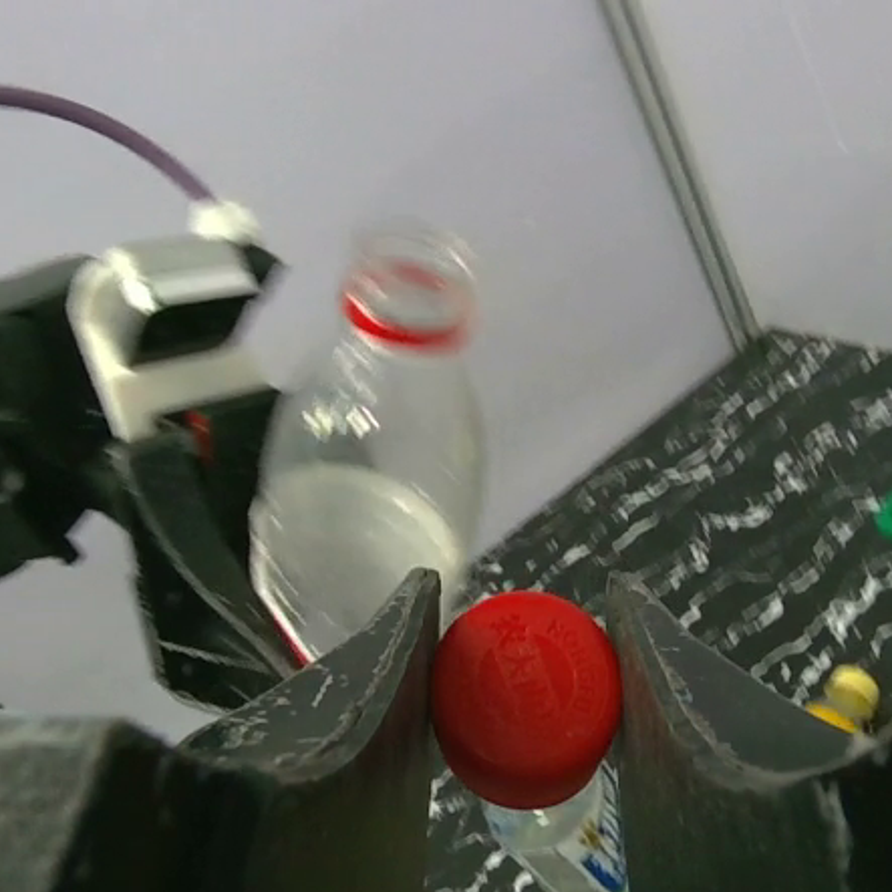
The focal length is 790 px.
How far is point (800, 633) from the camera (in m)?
0.633
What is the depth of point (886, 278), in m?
0.797
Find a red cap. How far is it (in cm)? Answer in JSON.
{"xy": [528, 695], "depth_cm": 11.8}
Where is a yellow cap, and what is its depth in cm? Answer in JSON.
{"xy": [850, 695], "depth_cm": 53.5}
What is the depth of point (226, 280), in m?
0.260
